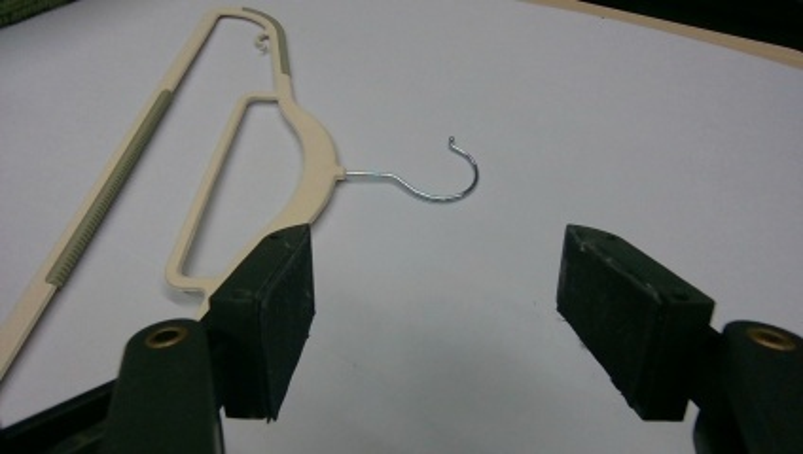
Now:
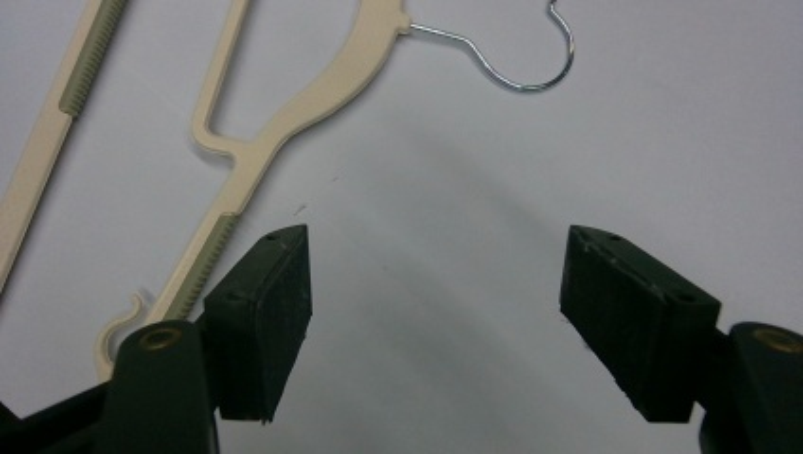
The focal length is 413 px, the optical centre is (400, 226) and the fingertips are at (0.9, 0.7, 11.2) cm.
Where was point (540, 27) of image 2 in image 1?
[447, 159]
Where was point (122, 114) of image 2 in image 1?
[102, 277]
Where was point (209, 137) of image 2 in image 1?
[181, 279]
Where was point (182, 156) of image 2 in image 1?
[155, 302]
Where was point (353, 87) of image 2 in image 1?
[304, 222]
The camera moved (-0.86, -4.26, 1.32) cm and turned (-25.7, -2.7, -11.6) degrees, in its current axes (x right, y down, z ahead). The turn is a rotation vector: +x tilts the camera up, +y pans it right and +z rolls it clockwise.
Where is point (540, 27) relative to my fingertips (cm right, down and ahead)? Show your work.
In image 1: (447, 159)
Lens distortion: small
Without the rotation = (447, 159) rotated by (25.7, 2.7, 11.6) degrees = (515, -46)
Shift in y = -46 - 27 = -73 px
Pixels from centre = -46 - 226 = -272 px
Depth = (focal length * move down - pixels from centre * move ahead) / shift = (413 * (-4.26) - (-272) * 1.32) / (-73) = (-1759.38 - (-359.04)) / (-73) = -1400.34 / (-73) = 19.2 cm
Right of the camera = (x - centre x) * depth / focal length = (540 - 400) * 19.2 / 413 = 6.5 cm
Down from the camera = (y - centre y) * depth / focal length = (27 - 226) * 19.2 / 413 = -9.3 cm
Offset = (right, down, depth) - fingertips = (6.5, -9.3, 19.2) - (0.9, 0.7, 11.2) = (5.6, -10.0, 8.0) cm
Between the fingers? no
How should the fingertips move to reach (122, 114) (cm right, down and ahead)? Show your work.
In image 1: (102, 277)
Lens distortion: small
Without the rotation = (102, 277) rotated by (25.7, 2.7, 11.6) degrees = (123, 25)
Shift in y = 25 - 114 = -89 px
Pixels from centre = 25 - 226 = -201 px
Depth = (focal length * move down - pixels from centre * move ahead) / shift = (413 * (-4.26) - (-201) * 1.32) / (-89) = (-1759.38 - (-265.32)) / (-89) = -1494.06 / (-89) = 16.8 cm
Right of the camera = (x - centre x) * depth / focal length = (122 - 400) * 16.8 / 413 = -11.3 cm
Down from the camera = (y - centre y) * depth / focal length = (114 - 226) * 16.8 / 413 = -4.6 cm
Offset = (right, down, depth) - fingertips = (-11.3, -4.6, 16.8) - (0.9, 0.7, 11.2) = (-12.2, -5.3, 5.6) cm
Between the fingers? no
